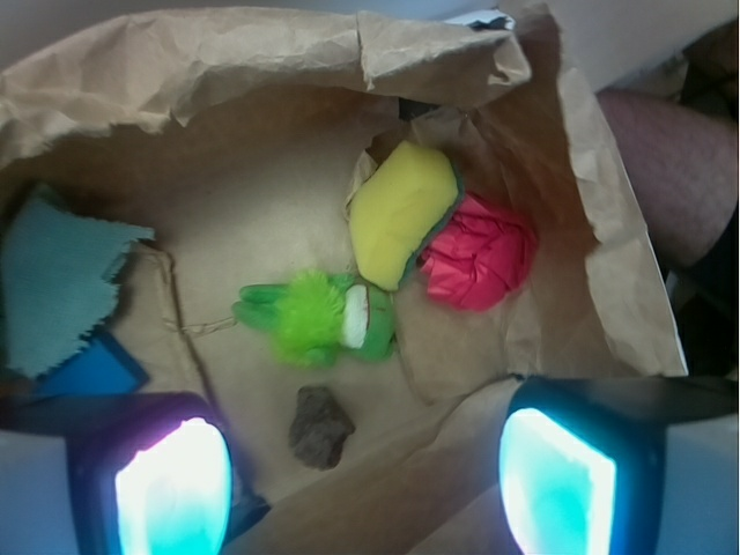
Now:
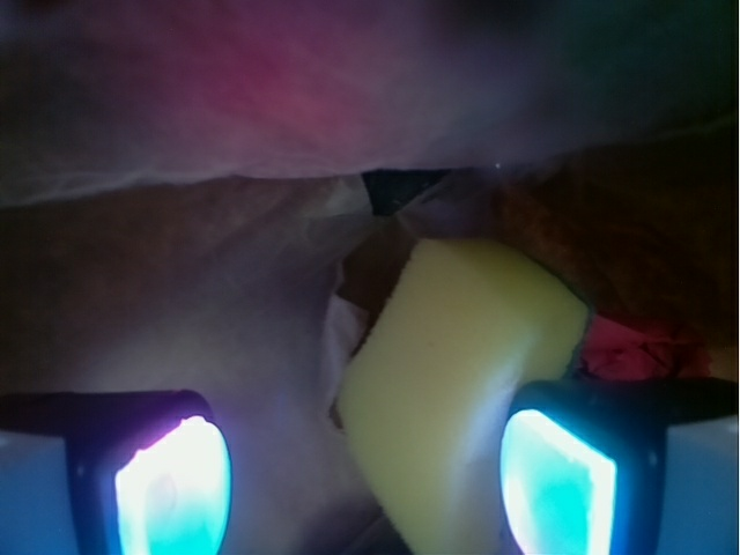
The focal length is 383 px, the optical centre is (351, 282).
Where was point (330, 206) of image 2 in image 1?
[376, 107]
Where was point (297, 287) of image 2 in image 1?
[347, 147]
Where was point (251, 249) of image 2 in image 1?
[329, 119]
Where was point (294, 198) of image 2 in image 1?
[358, 97]
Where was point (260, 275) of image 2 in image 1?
[330, 135]
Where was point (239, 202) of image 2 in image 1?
[330, 93]
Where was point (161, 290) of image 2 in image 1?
[282, 128]
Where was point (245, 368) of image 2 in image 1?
[311, 180]
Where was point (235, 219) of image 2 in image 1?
[326, 101]
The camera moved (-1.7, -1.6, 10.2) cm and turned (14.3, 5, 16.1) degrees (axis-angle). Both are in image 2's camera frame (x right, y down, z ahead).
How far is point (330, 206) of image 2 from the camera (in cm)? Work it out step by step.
Match in image 1: (376, 107)
Lens distortion: small
Corrected for the turn = (376, 107) rotated by (-14.3, -5, -16.1) degrees = (309, 216)
Disparity in x = 309 - 330 = -21 px
Pixels from centre = 309 - 351 = -42 px
Depth = (focal length · move right - pixels from centre · move ahead) / disparity = (383 · (-1.7) - (-42) · 10.2) / (-21) = (-651.1 - (-428.4)) / (-21) = -222.7 / (-21) = 10.6 cm
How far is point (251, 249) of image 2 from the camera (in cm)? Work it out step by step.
Match in image 1: (329, 119)
Lens distortion: small
Corrected for the turn = (329, 119) rotated by (-14.3, -5, -16.1) degrees = (269, 237)
Disparity in x = 269 - 251 = 18 px
Pixels from centre = 269 - 351 = -82 px
Depth = (focal length · move right - pixels from centre · move ahead) / disparity = (383 · (-1.7) - (-82) · 10.2) / 18 = (-651.1 - (-836.4)) / 18 = 185.3 / 18 = 10.3 cm
